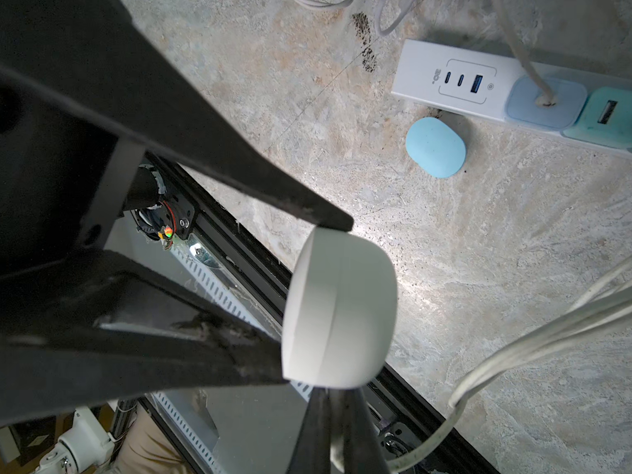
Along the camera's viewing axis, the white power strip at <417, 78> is 9.6 inches out.
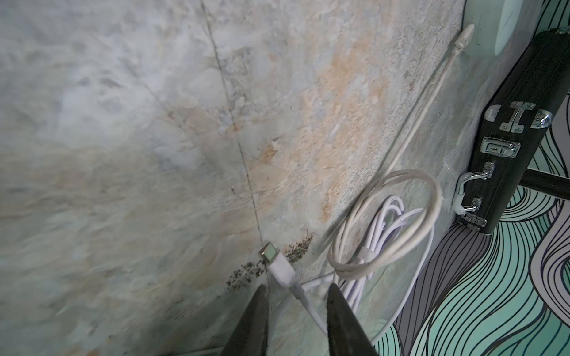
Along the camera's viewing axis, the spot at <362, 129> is 5.1 inches out.
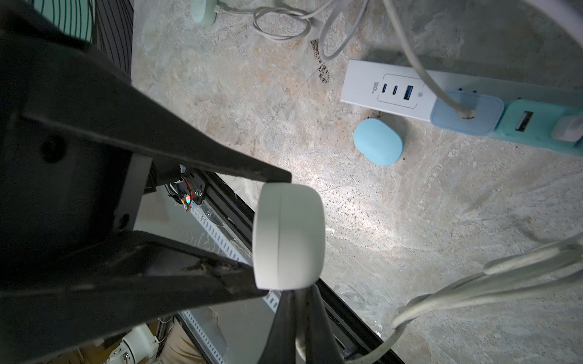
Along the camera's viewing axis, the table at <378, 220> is 11.0 inches out.
